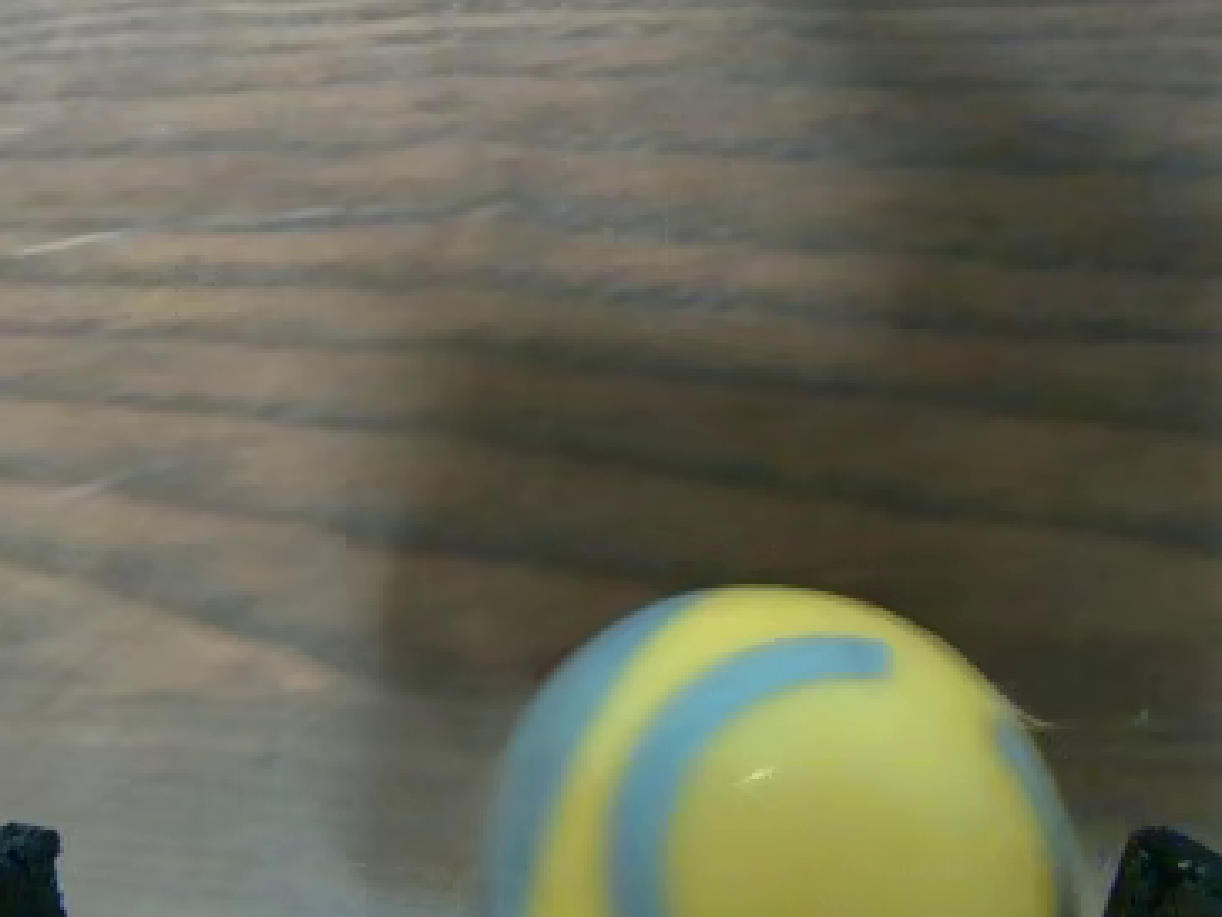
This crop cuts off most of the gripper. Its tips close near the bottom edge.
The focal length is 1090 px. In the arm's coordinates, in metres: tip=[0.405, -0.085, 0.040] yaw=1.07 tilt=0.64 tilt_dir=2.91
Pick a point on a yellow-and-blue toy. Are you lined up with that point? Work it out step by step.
Yellow-and-blue toy: pixel (780, 844)
Going straight down, the gripper lands at: (560, 893)
Gap right in the picture ≈ 0.019 m
Gap up in the picture ≈ 0.005 m
Picture right, in the arm's axes = (cos(yaw), sin(yaw)) = (cos(1.07), sin(1.07)) = (0.480, 0.877)
Picture up, in the arm's axes = (-sin(yaw), cos(yaw)) = (-0.877, 0.480)
Move = gap right × picture right + gap up × picture up = 0.019 × (0.480, 0.877) + 0.005 × (-0.877, 0.480) = (0.005, 0.019) m
Target = tip + move = (0.405, -0.085) + (0.005, 0.019) = (0.410, -0.066) m
Length of the move = √(0.005² + 0.019²) = 0.01965 m
Lined up (within 0.02 m)? 0.01965 < 0.02, so yes
